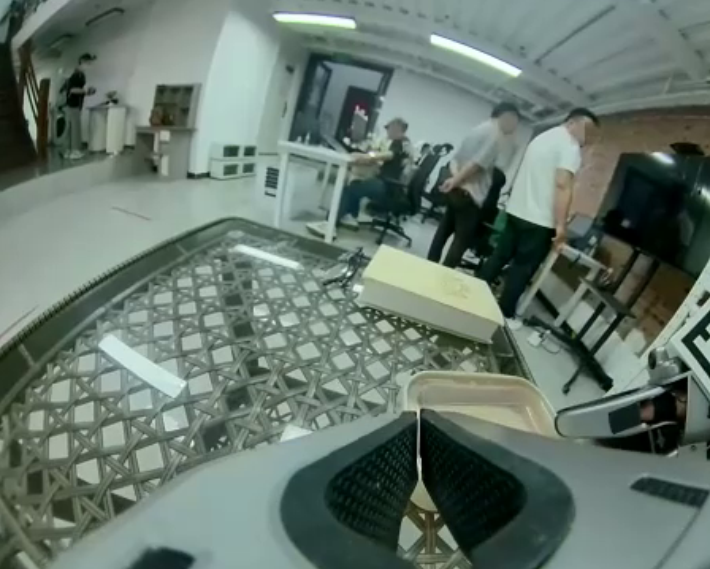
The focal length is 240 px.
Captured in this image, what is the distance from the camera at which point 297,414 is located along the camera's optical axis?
20.7 cm

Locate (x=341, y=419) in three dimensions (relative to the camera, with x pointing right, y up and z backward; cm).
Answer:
(-1.7, -12.6, -21.1)

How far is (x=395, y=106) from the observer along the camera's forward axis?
12.700 feet

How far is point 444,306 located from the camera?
31.2 centimetres

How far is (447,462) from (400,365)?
0.664 feet

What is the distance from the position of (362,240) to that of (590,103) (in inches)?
148.97

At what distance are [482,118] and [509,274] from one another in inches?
142.31

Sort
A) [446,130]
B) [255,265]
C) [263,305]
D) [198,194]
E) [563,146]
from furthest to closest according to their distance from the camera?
[446,130] → [198,194] → [563,146] → [255,265] → [263,305]

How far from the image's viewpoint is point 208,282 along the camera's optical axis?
1.093ft

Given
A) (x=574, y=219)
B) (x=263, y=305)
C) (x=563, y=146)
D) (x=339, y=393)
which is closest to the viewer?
(x=339, y=393)

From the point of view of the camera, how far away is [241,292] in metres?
0.33

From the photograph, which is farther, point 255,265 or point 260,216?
point 260,216

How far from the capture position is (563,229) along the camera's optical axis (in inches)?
44.39

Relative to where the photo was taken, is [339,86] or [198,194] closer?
[198,194]

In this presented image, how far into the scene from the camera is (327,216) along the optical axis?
273.1 cm

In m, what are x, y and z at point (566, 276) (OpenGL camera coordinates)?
(2.201, 0.107, -1.909)

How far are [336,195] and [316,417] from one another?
1813mm

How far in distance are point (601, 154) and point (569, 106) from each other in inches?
59.31

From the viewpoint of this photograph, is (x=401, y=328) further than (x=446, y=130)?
No

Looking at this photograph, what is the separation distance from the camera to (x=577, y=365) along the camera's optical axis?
132.6 cm

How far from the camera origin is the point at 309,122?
1.83m

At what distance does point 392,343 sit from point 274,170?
2.23 metres

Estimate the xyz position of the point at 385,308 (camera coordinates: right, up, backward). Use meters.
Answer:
(0.043, -0.034, -0.339)
